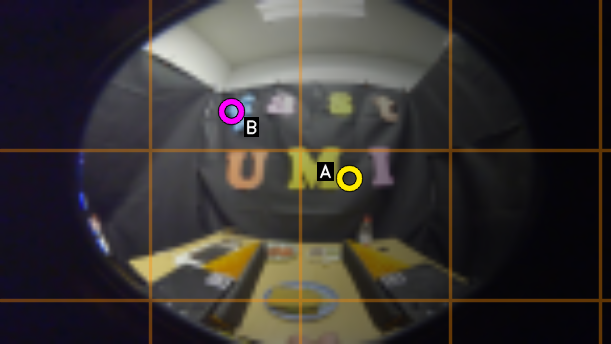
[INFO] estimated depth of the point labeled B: 1.08 m.
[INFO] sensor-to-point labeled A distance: 1.02 m.
